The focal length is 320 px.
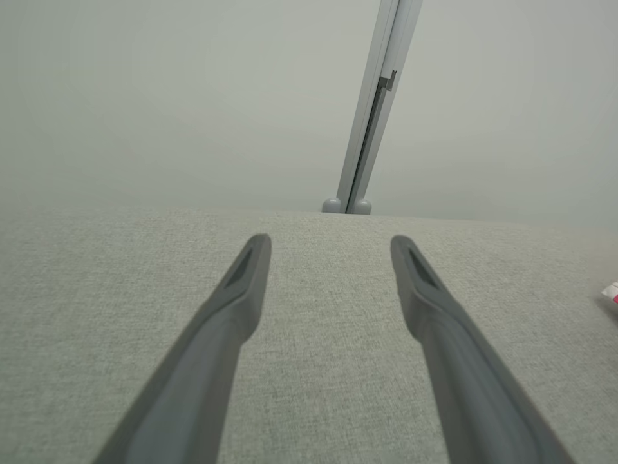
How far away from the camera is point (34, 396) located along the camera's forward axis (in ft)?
0.51

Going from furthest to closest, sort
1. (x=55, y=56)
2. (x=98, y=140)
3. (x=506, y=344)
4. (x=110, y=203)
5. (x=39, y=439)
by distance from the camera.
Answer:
(x=110, y=203)
(x=98, y=140)
(x=55, y=56)
(x=506, y=344)
(x=39, y=439)

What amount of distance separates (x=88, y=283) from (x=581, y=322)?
378 millimetres

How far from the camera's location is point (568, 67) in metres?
0.56

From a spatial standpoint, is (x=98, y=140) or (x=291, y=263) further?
(x=98, y=140)

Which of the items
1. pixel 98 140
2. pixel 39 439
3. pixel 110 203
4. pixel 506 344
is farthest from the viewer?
pixel 110 203

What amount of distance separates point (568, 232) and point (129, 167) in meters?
0.71

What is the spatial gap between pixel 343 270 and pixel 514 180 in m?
0.65

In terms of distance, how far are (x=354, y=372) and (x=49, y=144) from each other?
61.0 centimetres

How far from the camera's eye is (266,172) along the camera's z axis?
2.001ft

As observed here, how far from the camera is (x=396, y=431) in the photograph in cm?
15.8

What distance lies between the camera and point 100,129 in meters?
0.53

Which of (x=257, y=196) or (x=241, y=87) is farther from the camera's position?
(x=257, y=196)

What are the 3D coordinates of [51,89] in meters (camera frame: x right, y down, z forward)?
(-0.387, -0.215, 0.493)

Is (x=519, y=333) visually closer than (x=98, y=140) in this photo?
Yes

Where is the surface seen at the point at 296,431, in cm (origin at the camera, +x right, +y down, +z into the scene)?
(-0.6, 9.5, 15.4)

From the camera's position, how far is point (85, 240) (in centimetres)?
26.5

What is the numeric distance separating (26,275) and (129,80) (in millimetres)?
390

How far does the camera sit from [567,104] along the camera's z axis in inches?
23.84

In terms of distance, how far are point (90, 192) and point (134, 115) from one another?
0.17 metres

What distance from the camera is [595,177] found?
72.5cm

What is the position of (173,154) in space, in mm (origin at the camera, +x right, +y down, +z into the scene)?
(-233, -134, 569)

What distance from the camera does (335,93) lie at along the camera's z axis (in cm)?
54.6
